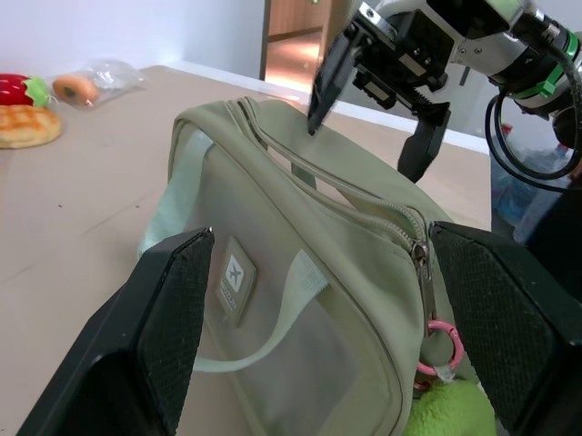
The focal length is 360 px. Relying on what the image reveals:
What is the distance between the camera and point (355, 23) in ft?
0.755

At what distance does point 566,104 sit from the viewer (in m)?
0.304

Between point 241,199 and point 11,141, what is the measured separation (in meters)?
0.425

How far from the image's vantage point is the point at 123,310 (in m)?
0.063

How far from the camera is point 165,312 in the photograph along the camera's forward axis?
0.067m

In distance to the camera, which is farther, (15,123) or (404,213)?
(15,123)

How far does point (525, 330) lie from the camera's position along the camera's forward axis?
63mm

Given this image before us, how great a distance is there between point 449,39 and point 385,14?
0.147 ft

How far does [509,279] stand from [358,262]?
0.309 ft

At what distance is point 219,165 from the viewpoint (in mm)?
222

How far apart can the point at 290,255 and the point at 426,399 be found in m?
0.089

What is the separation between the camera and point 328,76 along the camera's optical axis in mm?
231

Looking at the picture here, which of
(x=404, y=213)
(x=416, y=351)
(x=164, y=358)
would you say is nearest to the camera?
(x=164, y=358)

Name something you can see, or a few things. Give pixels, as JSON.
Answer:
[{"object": "pink tag", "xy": [440, 338]}]

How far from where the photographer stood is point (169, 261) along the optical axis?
7.6 centimetres

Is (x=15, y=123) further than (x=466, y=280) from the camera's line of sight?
Yes

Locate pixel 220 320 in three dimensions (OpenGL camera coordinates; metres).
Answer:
(-0.050, -0.070, -0.245)

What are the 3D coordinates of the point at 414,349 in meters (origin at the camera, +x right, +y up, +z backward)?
(0.047, -0.050, -0.137)
